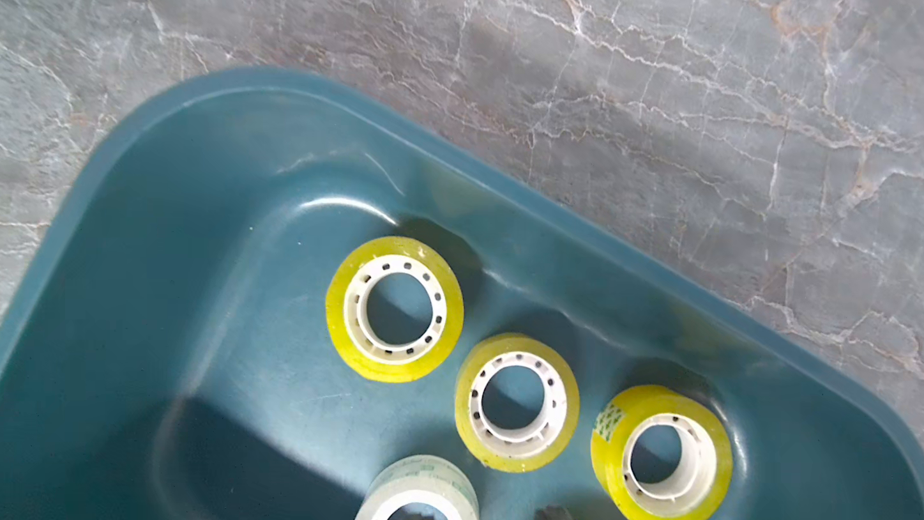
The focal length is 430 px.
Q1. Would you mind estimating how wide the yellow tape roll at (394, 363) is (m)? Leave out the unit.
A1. 0.047

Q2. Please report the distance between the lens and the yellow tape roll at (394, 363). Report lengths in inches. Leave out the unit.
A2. 5.8

